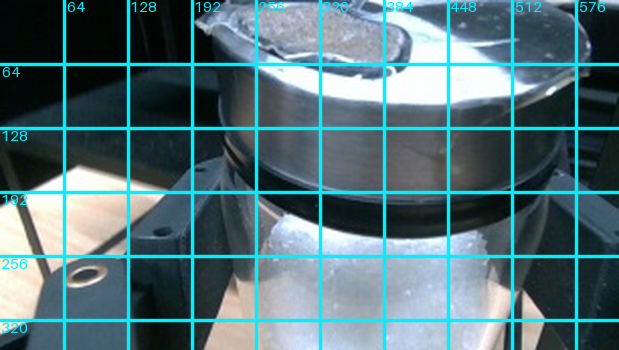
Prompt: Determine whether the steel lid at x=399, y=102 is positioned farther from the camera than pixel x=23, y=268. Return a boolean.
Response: False

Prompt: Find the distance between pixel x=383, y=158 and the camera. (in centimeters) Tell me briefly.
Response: 5.3 centimeters or so.

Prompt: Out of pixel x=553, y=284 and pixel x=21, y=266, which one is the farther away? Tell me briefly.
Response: Pixel x=21, y=266 is farther.

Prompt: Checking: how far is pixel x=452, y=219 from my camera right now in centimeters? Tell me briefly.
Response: Maybe 5.8 centimeters.

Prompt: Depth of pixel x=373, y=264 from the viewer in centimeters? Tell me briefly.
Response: 6.2 centimeters.

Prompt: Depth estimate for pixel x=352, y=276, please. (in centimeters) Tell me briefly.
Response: That's 6.3 centimeters.

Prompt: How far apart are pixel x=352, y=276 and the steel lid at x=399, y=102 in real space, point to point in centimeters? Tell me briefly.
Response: roughly 2.7 centimeters

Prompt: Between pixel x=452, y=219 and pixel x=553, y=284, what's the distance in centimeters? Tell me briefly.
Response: Just about 3.7 centimeters.

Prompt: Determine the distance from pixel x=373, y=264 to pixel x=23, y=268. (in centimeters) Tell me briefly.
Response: Estimated: 49.8 centimeters.

